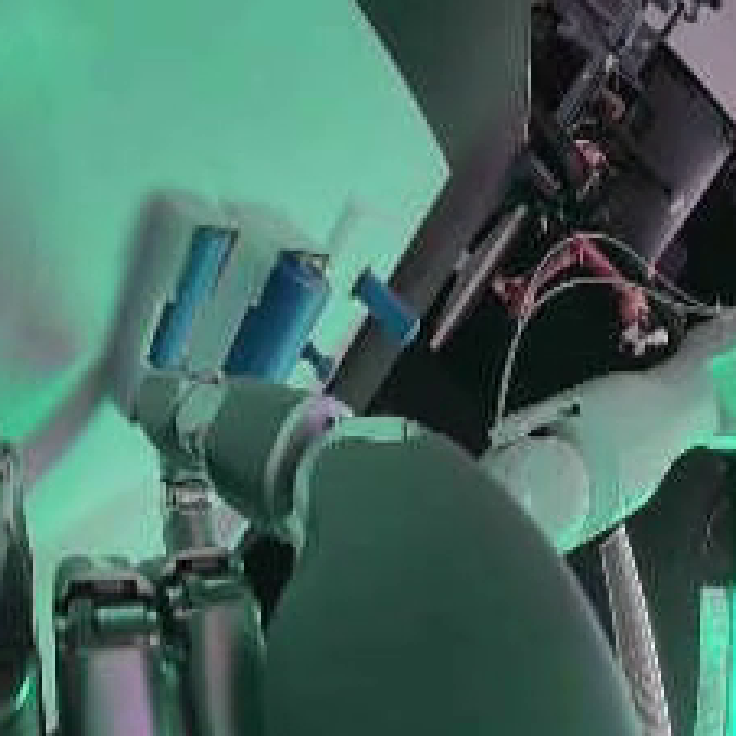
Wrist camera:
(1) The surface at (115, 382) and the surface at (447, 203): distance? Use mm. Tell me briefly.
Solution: The distance of the surface at (115, 382) from the surface at (447, 203) is about 340 mm.
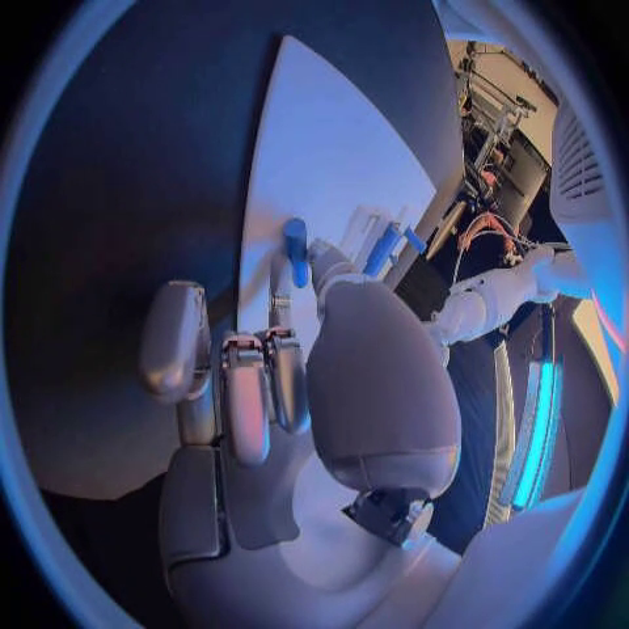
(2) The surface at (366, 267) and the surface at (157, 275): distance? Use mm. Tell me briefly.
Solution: The distance of the surface at (366, 267) from the surface at (157, 275) is about 205 mm.
